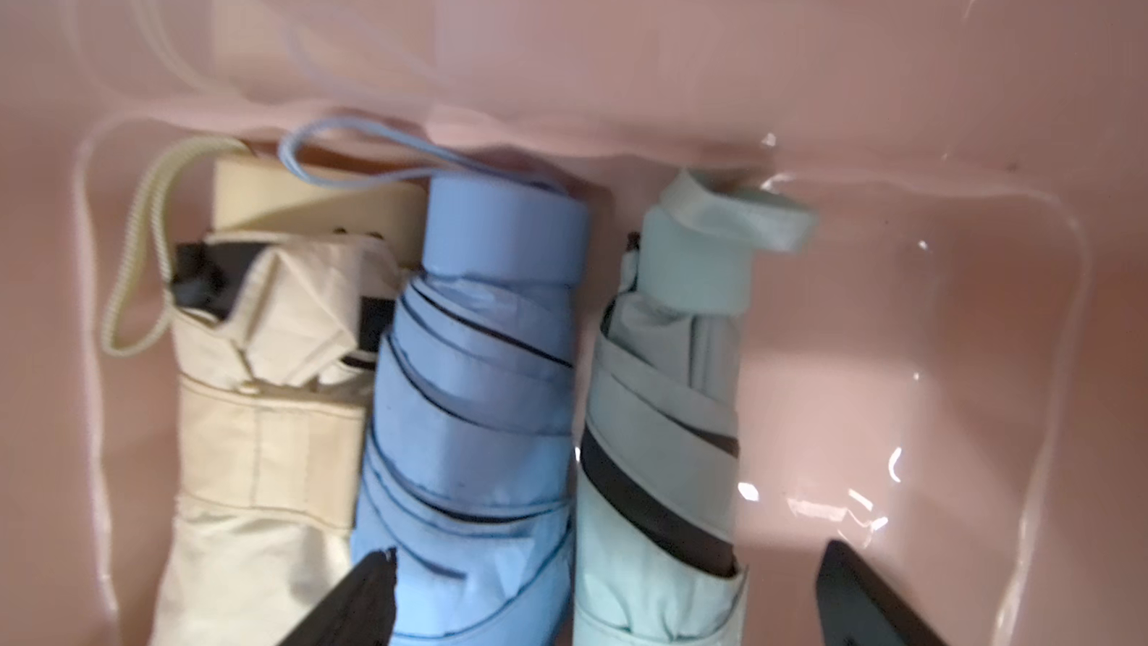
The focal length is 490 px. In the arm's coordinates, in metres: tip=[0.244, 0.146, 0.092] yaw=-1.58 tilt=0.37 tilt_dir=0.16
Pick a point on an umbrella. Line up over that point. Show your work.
Umbrella: pixel (662, 577)
Spot straight below the gripper: (610, 513)
Error right in the image ≈ 0.013 m
Error up in the image ≈ -0.013 m
Image right, in the arm's axes = (cos(yaw), sin(yaw)) = (cos(-1.58), sin(-1.58)) = (-0.009, -1.000)
Image up, in the arm's axes = (-sin(yaw), cos(yaw)) = (1.000, -0.009)
Move = error right · image right + error up · image up = 0.013 · (-0.009, -1.000) + (-0.013) · (1.000, -0.009) = (-0.013, -0.013) m
Goal = tip + move = (0.244, 0.146) + (-0.013, -0.013) = (0.231, 0.133) m
Length of the move = √((-0.013)² + (-0.013)²) = 0.018 m
Lined up to begin with (within 0.02 m)? 0.018 < 0.02, so yes
